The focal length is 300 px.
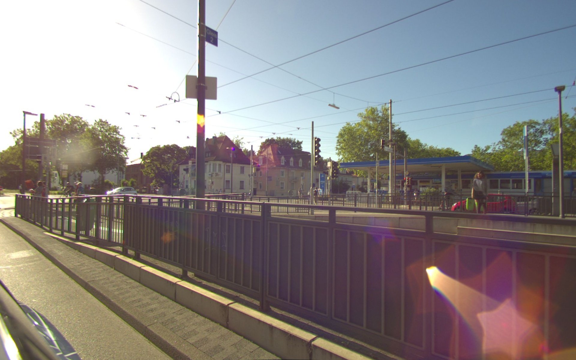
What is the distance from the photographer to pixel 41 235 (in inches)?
324

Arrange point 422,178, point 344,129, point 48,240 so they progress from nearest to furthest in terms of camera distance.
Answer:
point 48,240 < point 422,178 < point 344,129

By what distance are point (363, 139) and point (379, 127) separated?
5009 millimetres

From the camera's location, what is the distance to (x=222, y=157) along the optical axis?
65444 mm

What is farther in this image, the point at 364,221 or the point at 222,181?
the point at 222,181

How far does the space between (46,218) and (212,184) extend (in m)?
54.5

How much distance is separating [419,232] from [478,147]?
3090 inches

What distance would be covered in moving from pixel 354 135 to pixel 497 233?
52143 mm

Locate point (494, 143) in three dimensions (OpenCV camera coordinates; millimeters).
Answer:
(49794, -8186, 70640)

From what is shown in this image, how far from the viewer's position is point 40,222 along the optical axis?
963cm

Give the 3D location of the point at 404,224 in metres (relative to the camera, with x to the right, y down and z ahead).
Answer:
(4.59, 1.67, 11.34)

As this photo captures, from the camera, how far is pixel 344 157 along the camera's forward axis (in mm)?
56426

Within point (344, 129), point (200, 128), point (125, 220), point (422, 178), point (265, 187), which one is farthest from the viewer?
point (265, 187)

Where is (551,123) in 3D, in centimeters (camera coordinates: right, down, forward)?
(5841, -1181, 6520)

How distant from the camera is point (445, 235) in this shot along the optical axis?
9770mm

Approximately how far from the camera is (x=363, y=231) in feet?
35.0

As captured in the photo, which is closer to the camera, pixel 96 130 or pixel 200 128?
pixel 200 128

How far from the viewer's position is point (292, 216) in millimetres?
15030

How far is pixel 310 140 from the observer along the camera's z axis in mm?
14795

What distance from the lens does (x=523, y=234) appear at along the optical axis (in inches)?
350

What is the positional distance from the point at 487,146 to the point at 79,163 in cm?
10508

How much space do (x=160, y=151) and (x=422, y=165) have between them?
63053 millimetres

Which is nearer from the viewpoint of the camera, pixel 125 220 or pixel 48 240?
pixel 48 240
